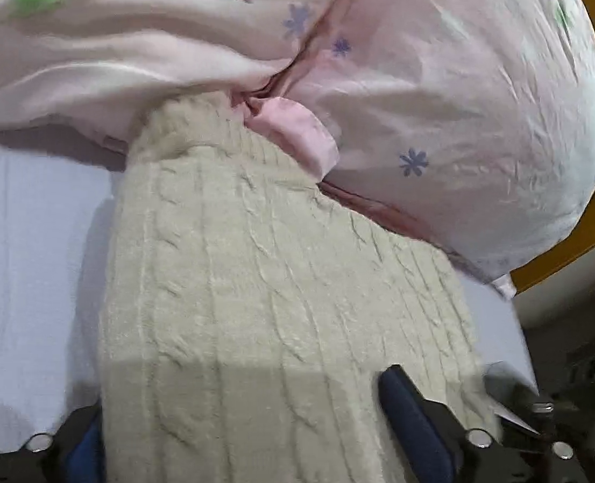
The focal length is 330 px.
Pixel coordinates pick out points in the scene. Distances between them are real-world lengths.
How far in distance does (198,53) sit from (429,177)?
0.607 ft

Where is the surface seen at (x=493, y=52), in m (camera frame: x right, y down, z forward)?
(0.136, -0.132, 0.169)

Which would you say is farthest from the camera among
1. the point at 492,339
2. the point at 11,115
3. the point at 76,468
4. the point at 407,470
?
the point at 492,339

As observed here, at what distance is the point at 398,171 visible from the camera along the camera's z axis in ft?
0.77

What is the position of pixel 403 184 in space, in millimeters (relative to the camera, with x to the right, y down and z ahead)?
(82, -45, 244)

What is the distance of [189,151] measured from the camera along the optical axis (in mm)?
134

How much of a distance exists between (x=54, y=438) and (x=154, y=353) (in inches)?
1.52

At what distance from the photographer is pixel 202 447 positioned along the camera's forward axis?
0.216 feet

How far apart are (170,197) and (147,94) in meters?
0.06

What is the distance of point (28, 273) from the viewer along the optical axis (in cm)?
9.8

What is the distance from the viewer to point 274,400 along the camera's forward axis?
0.264 feet

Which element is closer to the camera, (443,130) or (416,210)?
(443,130)

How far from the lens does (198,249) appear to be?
4.08 inches

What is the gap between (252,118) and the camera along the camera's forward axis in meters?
0.18

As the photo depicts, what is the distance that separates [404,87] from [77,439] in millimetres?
234

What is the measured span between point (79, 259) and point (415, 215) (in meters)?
0.25

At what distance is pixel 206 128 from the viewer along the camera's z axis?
0.14m

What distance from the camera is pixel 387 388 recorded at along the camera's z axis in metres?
0.10

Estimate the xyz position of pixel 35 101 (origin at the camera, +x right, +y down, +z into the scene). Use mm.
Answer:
(-118, -72, 109)

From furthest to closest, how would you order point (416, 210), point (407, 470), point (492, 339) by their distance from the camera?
point (492, 339)
point (416, 210)
point (407, 470)

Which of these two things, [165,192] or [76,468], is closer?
[76,468]

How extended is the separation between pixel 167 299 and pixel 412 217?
237 mm

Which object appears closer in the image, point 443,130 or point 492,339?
point 443,130
